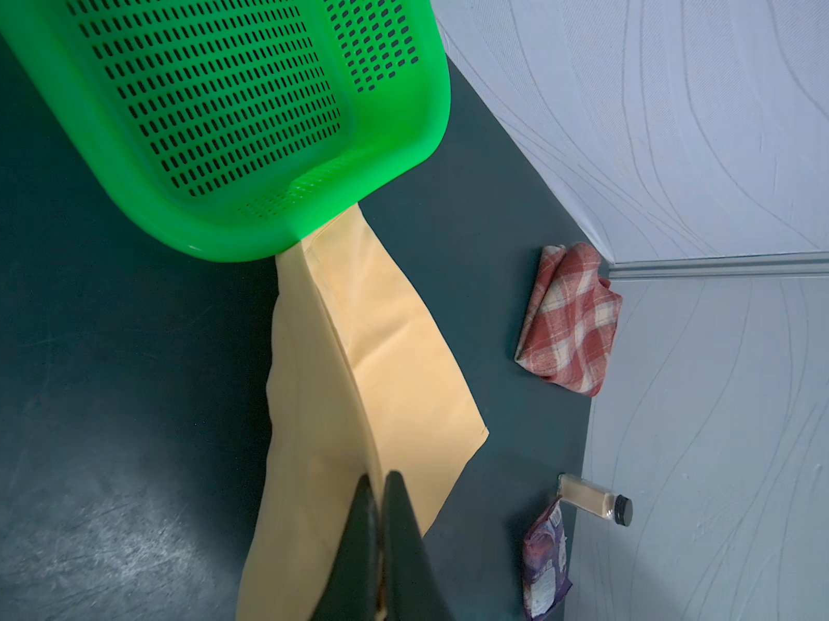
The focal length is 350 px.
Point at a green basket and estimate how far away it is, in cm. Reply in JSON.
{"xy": [234, 118], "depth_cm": 27.8}
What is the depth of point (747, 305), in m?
0.65
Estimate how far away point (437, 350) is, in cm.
41.3
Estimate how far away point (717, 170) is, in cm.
49.6
